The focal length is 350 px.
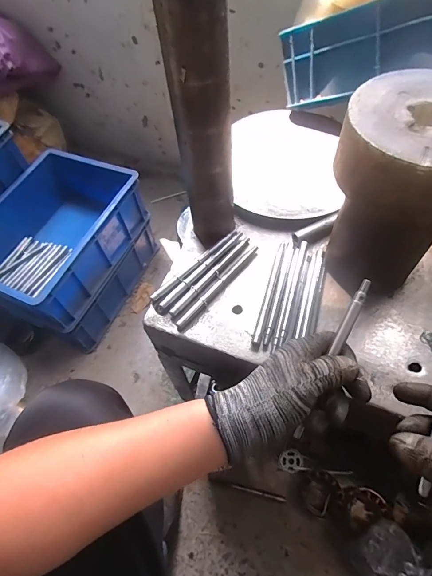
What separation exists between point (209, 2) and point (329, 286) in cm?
34.6

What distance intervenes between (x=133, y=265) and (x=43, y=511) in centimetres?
77.3

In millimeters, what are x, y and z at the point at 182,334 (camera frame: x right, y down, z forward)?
(-45, 61, 463)

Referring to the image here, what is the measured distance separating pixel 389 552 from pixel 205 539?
0.339 m

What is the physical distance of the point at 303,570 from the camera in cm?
67.4

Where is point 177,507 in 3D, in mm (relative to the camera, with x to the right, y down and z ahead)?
(-79, 454, 726)

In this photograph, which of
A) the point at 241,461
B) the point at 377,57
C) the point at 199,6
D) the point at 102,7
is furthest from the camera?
the point at 102,7

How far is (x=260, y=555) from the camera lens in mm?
691

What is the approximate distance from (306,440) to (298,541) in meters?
0.188

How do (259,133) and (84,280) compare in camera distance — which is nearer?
(259,133)

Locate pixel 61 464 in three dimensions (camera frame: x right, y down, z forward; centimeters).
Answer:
(-12.9, 14.8, 29.5)

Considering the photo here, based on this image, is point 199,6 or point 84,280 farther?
point 84,280

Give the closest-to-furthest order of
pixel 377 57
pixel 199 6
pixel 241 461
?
1. pixel 199 6
2. pixel 377 57
3. pixel 241 461

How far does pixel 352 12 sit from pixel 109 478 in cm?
67.6

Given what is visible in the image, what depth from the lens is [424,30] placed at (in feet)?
1.625

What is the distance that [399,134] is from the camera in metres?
0.311

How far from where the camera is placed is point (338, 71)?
0.568 meters

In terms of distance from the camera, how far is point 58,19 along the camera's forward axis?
0.964 m

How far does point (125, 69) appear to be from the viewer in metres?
1.034

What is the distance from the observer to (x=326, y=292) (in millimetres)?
480

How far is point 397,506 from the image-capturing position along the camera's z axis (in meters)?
0.667

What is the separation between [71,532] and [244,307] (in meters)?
0.300

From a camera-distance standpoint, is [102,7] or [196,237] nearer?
[196,237]
